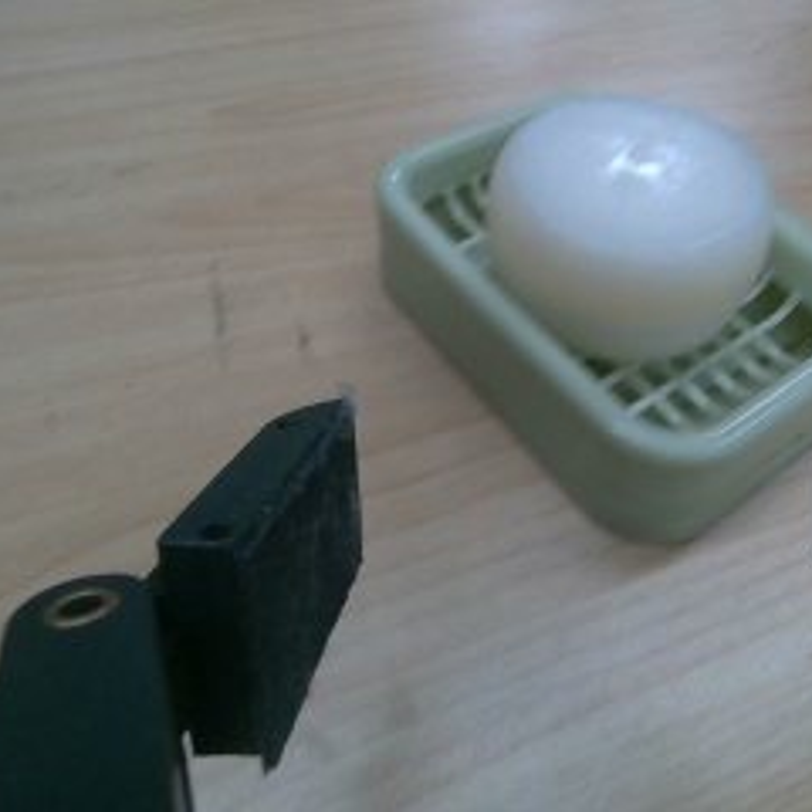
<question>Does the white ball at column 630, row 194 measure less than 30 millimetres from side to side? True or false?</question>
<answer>false</answer>
